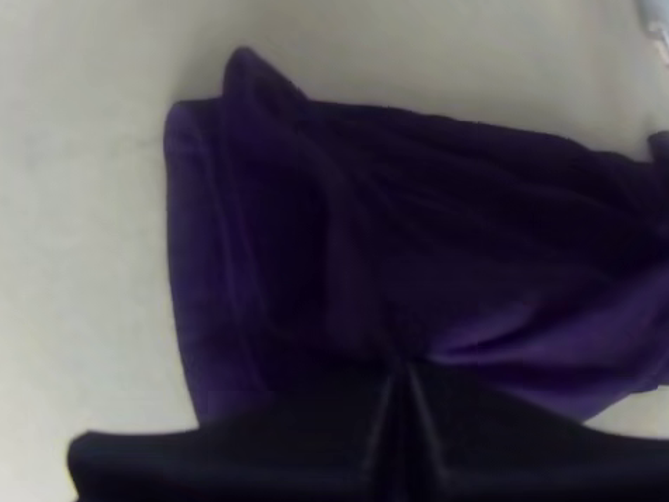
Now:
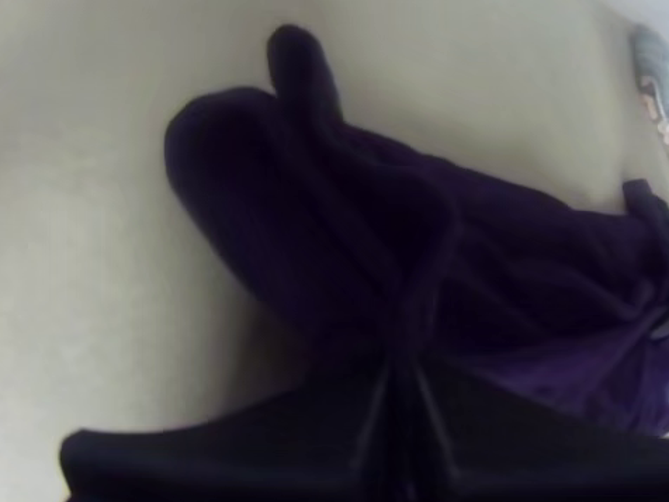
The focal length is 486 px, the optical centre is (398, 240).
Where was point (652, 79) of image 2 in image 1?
[660, 24]
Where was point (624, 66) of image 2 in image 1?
[630, 16]
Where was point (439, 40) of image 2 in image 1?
[383, 3]
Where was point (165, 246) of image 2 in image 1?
[108, 203]
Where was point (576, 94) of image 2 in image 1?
[562, 42]
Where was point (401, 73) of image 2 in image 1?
[339, 37]
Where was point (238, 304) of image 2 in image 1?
[174, 247]
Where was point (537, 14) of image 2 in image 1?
out of view
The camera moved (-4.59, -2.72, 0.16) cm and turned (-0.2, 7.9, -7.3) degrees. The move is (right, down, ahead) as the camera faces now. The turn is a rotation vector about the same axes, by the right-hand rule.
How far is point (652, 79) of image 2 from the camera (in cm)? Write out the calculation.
Same point in image 1: (660, 24)
Lens distortion: too large to triangulate
Depth ≈ 57.9 cm
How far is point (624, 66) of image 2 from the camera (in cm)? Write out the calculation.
Same point in image 1: (630, 16)
Lens distortion: too large to triangulate
Depth ≈ 55.6 cm
